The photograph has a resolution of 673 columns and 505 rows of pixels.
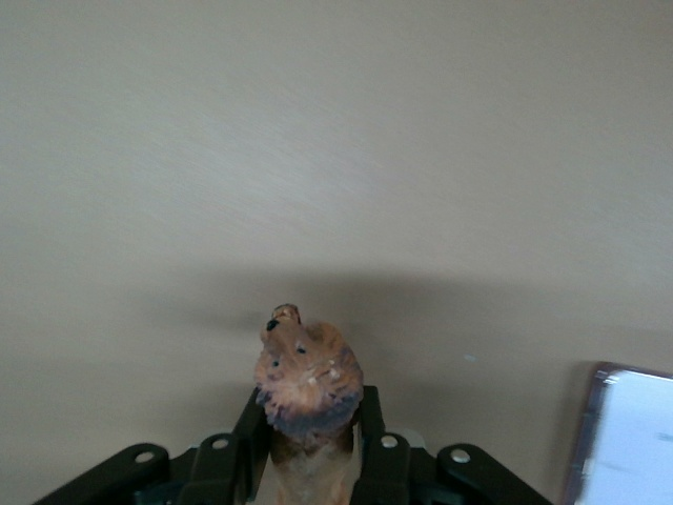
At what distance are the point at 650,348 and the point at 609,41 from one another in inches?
6.21

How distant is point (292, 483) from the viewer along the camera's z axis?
132 mm

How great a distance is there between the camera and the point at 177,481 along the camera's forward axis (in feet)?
0.348

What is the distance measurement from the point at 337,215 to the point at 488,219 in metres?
0.076

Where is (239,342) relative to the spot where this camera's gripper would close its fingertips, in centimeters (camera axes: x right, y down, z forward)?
(-4.0, -2.0, 3.9)

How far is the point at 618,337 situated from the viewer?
0.211 m

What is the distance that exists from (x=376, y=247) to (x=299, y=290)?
0.145 feet

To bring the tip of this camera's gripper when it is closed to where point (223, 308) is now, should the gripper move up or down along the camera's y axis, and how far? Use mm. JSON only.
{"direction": "up", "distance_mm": 37}

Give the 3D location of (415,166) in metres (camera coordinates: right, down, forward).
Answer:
(0.037, -0.044, 0.201)

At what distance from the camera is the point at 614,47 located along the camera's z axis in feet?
0.657

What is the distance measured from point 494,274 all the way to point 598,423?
90 millimetres

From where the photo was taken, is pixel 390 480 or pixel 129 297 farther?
pixel 129 297

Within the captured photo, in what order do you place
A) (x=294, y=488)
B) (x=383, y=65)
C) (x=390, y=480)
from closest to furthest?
(x=390, y=480) → (x=294, y=488) → (x=383, y=65)

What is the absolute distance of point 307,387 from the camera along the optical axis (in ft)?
0.365

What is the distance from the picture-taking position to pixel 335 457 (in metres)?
0.131

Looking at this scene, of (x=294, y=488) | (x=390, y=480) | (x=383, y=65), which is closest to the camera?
(x=390, y=480)

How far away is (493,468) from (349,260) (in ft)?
0.385

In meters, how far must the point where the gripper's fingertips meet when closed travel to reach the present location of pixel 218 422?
0.069

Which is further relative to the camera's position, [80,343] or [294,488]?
[80,343]

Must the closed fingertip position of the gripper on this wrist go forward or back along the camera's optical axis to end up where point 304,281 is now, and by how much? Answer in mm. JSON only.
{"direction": "forward", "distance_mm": 38}

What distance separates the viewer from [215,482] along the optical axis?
0.093 m

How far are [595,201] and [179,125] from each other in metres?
0.210

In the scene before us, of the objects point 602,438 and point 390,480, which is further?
point 602,438

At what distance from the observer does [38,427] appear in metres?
0.202

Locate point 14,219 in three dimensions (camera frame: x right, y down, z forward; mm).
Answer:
(-157, -18, 195)

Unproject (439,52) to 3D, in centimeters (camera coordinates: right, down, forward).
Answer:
(4.8, -10.0, 19.7)

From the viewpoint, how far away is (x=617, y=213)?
0.206 metres
